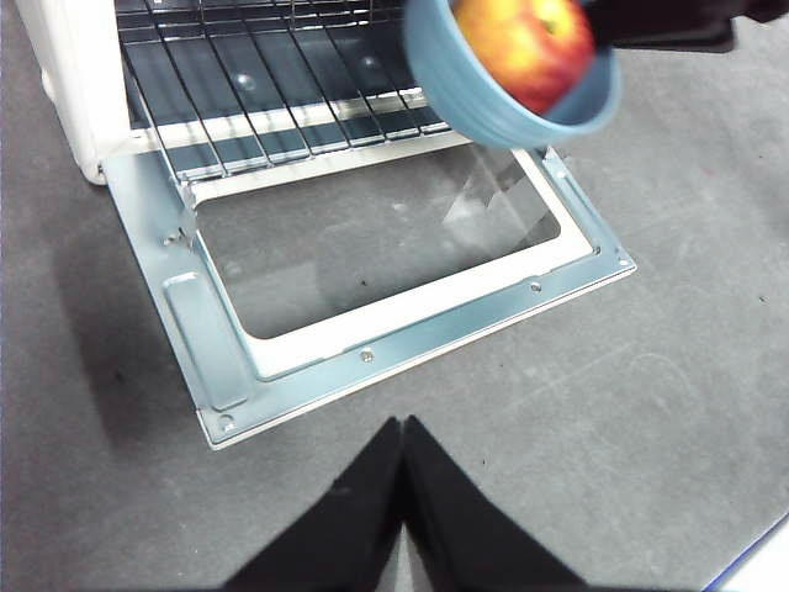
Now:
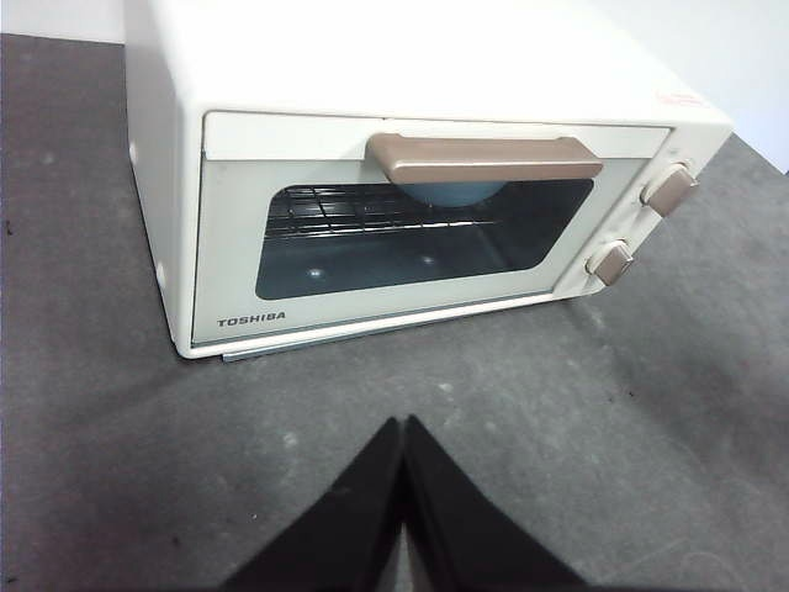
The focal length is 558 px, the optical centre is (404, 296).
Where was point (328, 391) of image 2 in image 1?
[270, 217]
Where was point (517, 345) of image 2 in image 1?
[475, 160]
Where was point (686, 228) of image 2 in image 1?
hidden
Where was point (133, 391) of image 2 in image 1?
[46, 225]
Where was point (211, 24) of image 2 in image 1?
out of view
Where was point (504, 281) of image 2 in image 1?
hidden
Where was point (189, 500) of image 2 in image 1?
[128, 335]
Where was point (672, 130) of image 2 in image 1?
out of view
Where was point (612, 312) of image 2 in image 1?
hidden
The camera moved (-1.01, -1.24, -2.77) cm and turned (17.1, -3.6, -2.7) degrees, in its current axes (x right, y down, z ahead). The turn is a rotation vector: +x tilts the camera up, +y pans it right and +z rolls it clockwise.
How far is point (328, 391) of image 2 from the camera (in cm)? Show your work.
Match in image 1: (270, 217)
Lens distortion: small
Without the rotation = (270, 217) rotated by (-17.1, 3.6, 2.7) degrees = (307, 379)
Shift in x = 307 − 328 = -21 px
Pixels from centre = 307 − 404 = -97 px
Depth = (focal length × move right − pixels from centre × move ahead) / shift = (558 × (-1.01) − (-97) × (-2.77)) / (-21) = (-563.58 − 268.69) / (-21) = -832.27 / (-21) = 39.6 cm
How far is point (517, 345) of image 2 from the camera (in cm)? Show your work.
Match in image 1: (475, 160)
Lens distortion: small
Without the rotation = (475, 160) rotated by (-17.1, 3.6, 2.7) degrees = (511, 333)
Shift in y = 333 − 345 = -12 px
Pixels from centre = 333 − 296 = 37 px
Depth = (focal length × move down − pixels from centre × move ahead) / shift = (558 × (-1.24) − 37 × (-2.77)) / (-12) = (-691.92 − (-102.49)) / (-12) = -589.43 / (-12) = 49.1 cm
